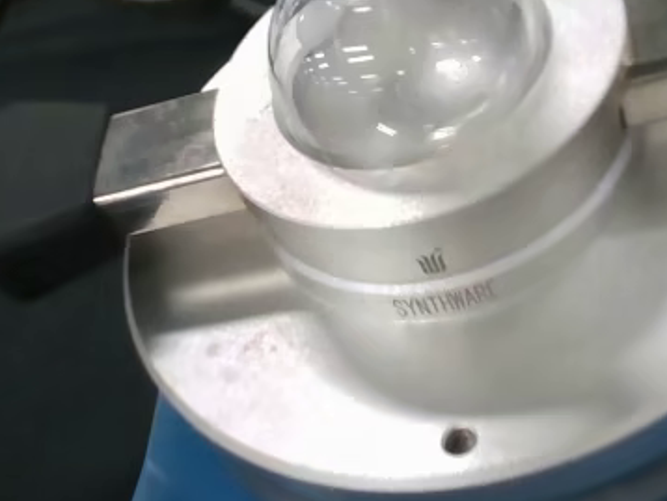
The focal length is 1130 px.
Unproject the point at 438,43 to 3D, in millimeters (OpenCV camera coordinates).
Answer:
(18, -36, 196)

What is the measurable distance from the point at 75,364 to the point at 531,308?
0.199 m

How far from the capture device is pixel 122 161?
229 mm

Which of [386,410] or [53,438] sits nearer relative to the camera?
[386,410]

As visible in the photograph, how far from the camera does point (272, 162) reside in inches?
8.12

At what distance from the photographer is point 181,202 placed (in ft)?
0.736

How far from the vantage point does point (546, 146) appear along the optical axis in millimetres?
187

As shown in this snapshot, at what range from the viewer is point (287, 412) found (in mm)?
206

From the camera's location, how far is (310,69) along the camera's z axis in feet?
0.673

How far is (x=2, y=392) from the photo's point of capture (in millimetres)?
364

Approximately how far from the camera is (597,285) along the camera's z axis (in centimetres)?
20.0

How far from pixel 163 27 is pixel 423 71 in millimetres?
282

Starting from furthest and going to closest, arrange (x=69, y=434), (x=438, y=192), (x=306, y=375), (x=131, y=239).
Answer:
(x=69, y=434)
(x=131, y=239)
(x=306, y=375)
(x=438, y=192)

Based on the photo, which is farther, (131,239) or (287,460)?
(131,239)

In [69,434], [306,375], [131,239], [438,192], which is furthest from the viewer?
[69,434]

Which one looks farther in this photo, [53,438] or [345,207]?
[53,438]

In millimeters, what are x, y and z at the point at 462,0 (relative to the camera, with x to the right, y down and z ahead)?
(22, -43, 197)

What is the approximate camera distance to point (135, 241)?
0.805ft

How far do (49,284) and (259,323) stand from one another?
45 millimetres

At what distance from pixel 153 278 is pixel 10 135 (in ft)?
0.144

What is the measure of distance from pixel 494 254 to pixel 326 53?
0.153 feet

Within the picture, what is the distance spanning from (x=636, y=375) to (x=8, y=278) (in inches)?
4.81

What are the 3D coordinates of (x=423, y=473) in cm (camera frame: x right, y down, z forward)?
(1.5, 3.7, 18.9)
